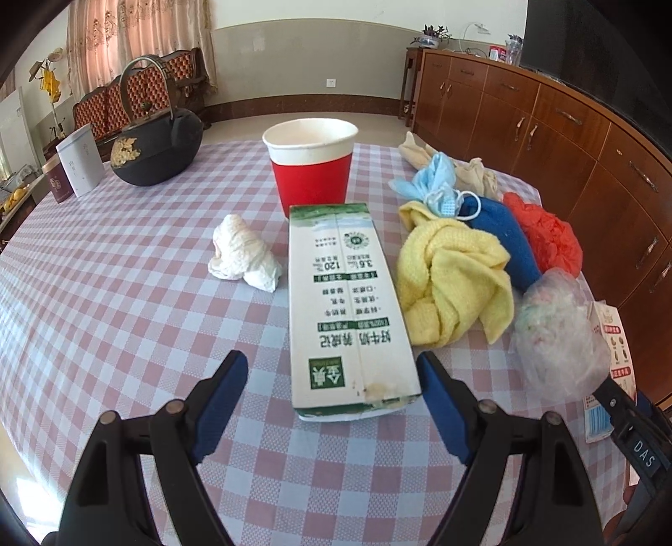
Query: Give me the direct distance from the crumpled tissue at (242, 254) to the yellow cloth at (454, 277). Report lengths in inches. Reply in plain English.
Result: 4.8 inches
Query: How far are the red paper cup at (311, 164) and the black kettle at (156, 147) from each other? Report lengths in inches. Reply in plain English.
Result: ~9.0 inches
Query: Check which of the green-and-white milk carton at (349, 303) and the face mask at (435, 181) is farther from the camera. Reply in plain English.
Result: That's the face mask.
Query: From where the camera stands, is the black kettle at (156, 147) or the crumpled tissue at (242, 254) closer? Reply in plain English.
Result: It's the crumpled tissue.
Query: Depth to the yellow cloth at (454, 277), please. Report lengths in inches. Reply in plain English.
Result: I'd estimate 4.8 inches.
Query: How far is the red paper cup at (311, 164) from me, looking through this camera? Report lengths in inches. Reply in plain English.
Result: About 6.0 inches.
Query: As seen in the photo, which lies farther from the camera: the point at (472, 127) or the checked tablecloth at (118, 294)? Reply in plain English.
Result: The farther one is the point at (472, 127).
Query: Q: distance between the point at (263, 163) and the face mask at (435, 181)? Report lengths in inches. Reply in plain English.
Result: Around 8.4 inches.
